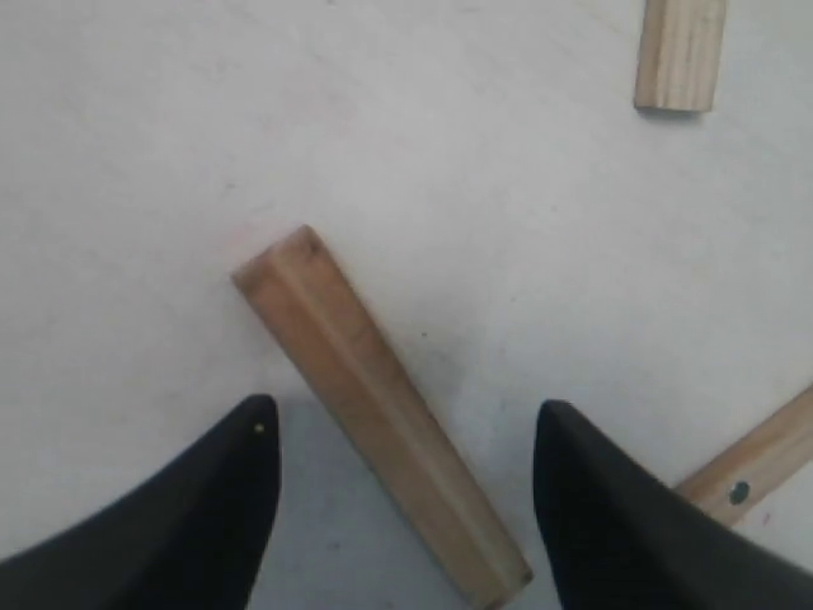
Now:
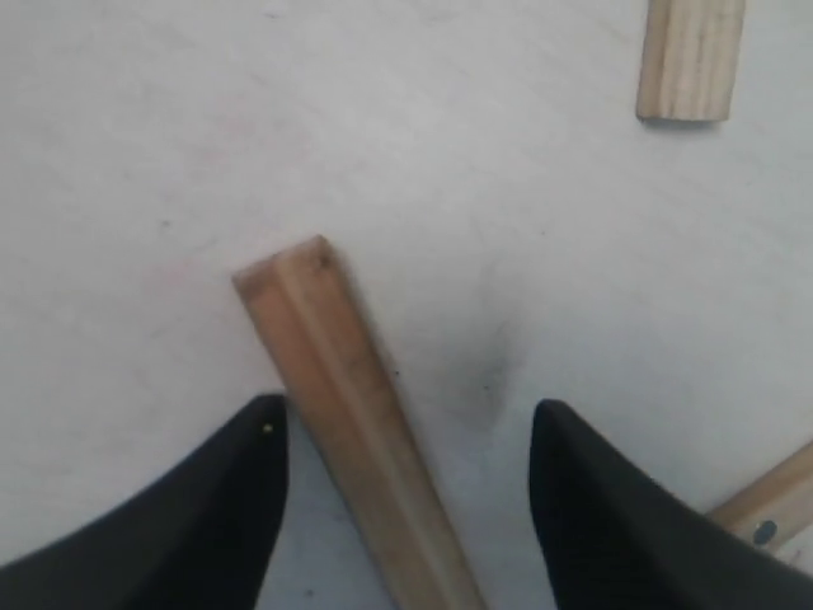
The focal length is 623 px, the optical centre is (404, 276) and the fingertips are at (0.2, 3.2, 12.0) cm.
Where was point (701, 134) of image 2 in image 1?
[689, 123]
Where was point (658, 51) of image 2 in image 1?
[654, 49]
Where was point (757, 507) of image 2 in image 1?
[731, 471]
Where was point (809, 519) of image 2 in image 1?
[779, 480]
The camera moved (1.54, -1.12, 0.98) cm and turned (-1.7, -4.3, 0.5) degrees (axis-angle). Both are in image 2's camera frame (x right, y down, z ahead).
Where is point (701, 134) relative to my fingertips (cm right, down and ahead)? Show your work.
Same point in image 1: (689, 123)
Lens distortion: small
Without the rotation = (689, 123) rotated by (1.7, 4.3, -0.5) degrees = (749, 94)
Parallax in x = 749 - 701 = 48 px
Pixels from centre = 749 - 404 = 345 px
Depth = (focal length * move right - pixels from centre * move ahead) / parallax = (623 * 1.54 - 345 * 0.98) / 48 = (959.42 - 338.1) / 48 = 621.32 / 48 = 12.9 cm
Right of the camera = (x - centre x) * depth / focal length = (701 - 404) * 12.9 / 623 = 6.1 cm
Down from the camera = (y - centre y) * depth / focal length = (134 - 276) * 12.9 / 623 = -2.9 cm
Offset = (right, down, depth) - fingertips = (6.1, -2.9, 12.9) - (0.2, 3.2, 12.0) = (5.9, -6.1, 0.9) cm
Between the fingers? no
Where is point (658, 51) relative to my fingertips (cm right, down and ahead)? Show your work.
Same point in image 1: (654, 49)
Lens distortion: small
Without the rotation = (654, 49) rotated by (1.7, 4.3, -0.5) degrees = (711, 17)
Parallax in x = 711 - 658 = 53 px
Pixels from centre = 711 - 404 = 307 px
Depth = (focal length * move right - pixels from centre * move ahead) / parallax = (623 * 1.54 - 307 * 0.98) / 53 = (959.42 - 300.86) / 53 = 658.56 / 53 = 12.4 cm
Right of the camera = (x - centre x) * depth / focal length = (658 - 404) * 12.4 / 623 = 5.1 cm
Down from the camera = (y - centre y) * depth / focal length = (51 - 276) * 12.4 / 623 = -4.5 cm
Offset = (right, down, depth) - fingertips = (5.1, -4.5, 12.4) - (0.2, 3.2, 12.0) = (4.9, -7.7, 0.4) cm
Between the fingers? no
